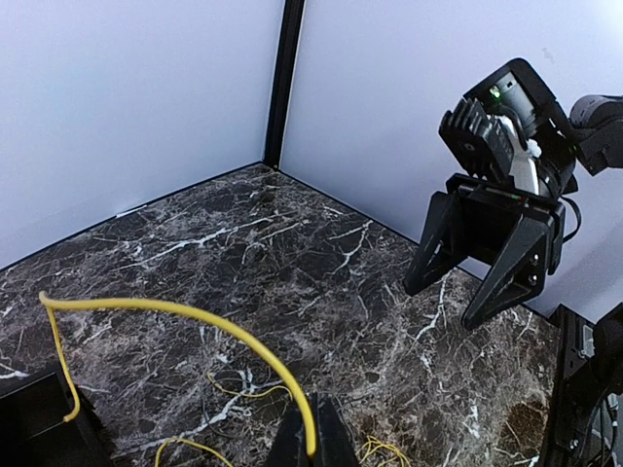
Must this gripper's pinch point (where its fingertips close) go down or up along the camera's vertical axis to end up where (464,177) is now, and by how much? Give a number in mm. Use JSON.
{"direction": "up", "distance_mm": 99}

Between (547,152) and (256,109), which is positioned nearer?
(547,152)

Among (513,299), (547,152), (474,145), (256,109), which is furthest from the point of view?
(256,109)

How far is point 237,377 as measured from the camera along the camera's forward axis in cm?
32.8

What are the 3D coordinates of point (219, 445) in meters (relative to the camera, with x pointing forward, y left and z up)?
(0.263, 0.078, -0.196)

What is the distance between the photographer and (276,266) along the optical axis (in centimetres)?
47.9

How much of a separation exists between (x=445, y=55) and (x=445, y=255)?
1.367ft

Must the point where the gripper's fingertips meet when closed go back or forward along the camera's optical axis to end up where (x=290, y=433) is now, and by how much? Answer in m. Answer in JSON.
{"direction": "back", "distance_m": 0.021}

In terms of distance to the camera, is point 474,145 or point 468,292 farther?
point 468,292

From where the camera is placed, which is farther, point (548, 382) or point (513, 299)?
point (548, 382)

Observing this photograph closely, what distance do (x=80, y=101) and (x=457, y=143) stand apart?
49.1 centimetres

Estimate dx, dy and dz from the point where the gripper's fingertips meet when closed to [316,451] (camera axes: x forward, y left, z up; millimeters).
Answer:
(-27, -1, 4)

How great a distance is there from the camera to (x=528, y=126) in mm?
224

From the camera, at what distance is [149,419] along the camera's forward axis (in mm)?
267

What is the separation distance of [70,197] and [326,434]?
547mm

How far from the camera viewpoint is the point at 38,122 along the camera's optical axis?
350mm

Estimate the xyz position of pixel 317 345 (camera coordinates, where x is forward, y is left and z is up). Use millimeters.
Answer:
(379, -17, -131)

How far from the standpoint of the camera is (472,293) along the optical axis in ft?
1.618

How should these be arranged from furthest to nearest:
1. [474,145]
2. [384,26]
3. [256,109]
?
[256,109], [384,26], [474,145]

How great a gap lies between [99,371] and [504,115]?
0.425m

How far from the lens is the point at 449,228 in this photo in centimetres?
23.7

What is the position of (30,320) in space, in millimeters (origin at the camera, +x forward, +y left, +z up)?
(314, 344, -108)

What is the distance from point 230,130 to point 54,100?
1.239 feet

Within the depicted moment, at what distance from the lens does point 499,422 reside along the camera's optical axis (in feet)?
1.006

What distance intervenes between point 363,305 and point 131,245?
350mm

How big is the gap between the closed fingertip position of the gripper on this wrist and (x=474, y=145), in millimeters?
165

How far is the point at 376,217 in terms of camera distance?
69.9 centimetres
